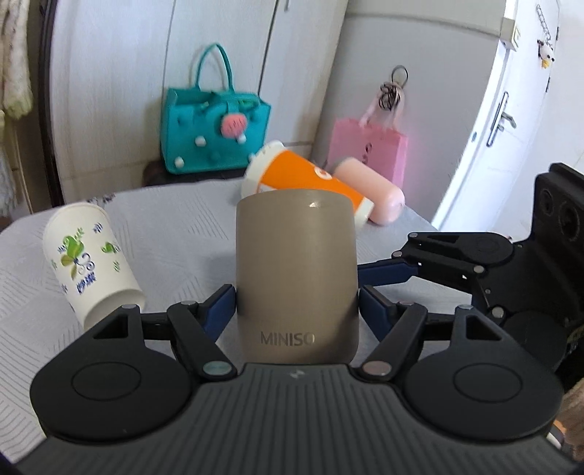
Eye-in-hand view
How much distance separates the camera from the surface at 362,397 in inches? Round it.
Along the camera's viewing axis, the surface at 362,397 is 2 in out.

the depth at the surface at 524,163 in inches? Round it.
Along the camera's viewing axis, the surface at 524,163 is 45 in out.

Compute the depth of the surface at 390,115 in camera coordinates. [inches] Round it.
From where the picture was taken, the surface at 390,115 is about 33 in away.

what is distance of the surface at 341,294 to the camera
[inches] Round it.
The camera sees the surface at 341,294 at a depth of 5 in.

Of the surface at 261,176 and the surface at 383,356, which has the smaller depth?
The nearer to the camera, of the surface at 261,176 and the surface at 383,356, is the surface at 383,356.

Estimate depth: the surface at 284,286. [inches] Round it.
The surface at 284,286 appears at a camera distance of 4 in.

